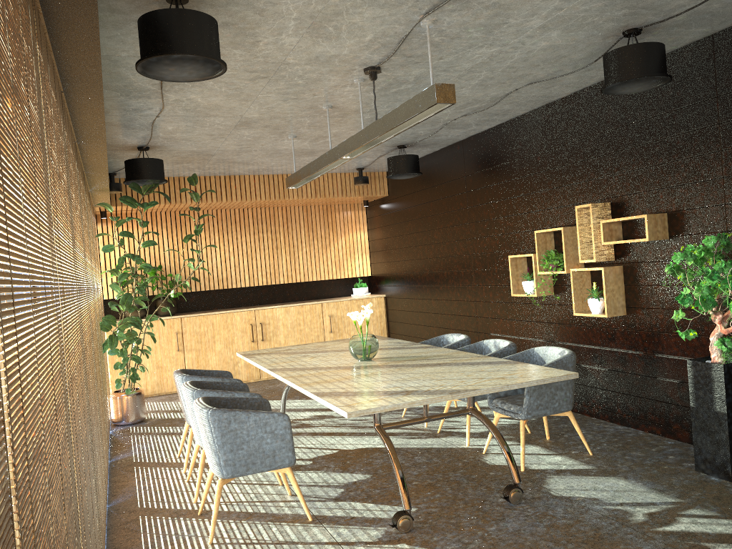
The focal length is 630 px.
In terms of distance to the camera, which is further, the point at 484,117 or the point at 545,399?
the point at 484,117

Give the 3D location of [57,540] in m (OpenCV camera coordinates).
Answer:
(-0.89, 0.77, 1.83)

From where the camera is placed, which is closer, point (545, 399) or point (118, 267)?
point (545, 399)

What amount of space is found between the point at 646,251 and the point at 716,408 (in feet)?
5.61

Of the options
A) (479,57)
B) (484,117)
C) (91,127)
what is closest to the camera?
(91,127)

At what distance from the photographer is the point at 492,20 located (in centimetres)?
448

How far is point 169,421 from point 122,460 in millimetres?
1706

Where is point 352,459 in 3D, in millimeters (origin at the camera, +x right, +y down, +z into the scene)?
(-127, 1774, 6085)

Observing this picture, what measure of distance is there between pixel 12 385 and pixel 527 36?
4.57m

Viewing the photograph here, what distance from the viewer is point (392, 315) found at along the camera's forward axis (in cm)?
1164

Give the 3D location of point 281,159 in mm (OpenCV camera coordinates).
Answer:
(-1235, -1683, 9244)

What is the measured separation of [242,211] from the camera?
11.5m

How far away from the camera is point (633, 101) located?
5.98 m

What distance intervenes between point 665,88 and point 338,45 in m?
3.01

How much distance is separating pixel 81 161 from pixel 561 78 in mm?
4707

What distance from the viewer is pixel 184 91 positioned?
5569 millimetres

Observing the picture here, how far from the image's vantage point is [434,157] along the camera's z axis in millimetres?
9688

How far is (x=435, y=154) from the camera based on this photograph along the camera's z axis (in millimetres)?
9638

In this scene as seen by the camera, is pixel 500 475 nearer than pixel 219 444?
No

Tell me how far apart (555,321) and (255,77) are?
4298 millimetres

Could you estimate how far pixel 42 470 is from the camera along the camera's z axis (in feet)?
5.40

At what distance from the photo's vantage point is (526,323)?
25.7ft

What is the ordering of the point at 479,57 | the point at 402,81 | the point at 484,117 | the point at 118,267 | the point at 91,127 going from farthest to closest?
the point at 118,267
the point at 484,117
the point at 402,81
the point at 479,57
the point at 91,127
